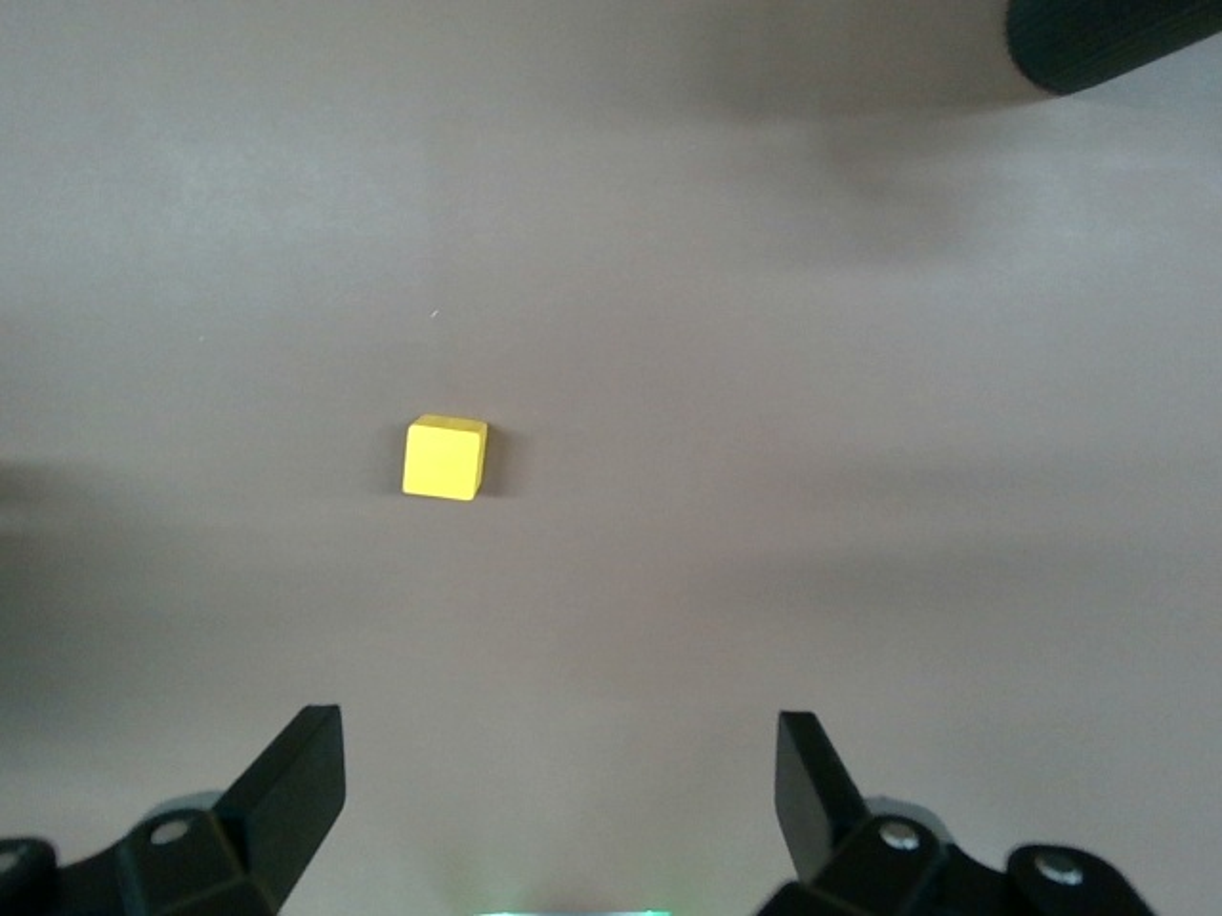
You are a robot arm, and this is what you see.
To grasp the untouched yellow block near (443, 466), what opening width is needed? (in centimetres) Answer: 5.3 cm
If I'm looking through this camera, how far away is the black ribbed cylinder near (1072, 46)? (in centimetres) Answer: 45.6 cm
